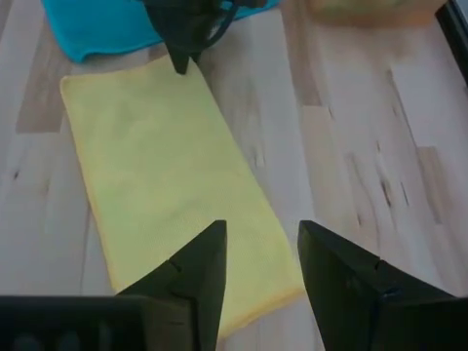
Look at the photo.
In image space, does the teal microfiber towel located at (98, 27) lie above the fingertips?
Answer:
Yes
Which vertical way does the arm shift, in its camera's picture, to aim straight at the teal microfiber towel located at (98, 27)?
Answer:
Up
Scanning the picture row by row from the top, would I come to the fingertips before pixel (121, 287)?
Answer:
Yes
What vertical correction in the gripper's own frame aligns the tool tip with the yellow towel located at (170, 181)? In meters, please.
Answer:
0.061 metres down
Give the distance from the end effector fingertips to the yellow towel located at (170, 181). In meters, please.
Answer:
0.224 metres
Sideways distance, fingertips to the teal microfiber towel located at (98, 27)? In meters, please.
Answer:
0.179 metres left
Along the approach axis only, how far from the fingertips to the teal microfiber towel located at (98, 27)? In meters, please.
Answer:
0.337 metres
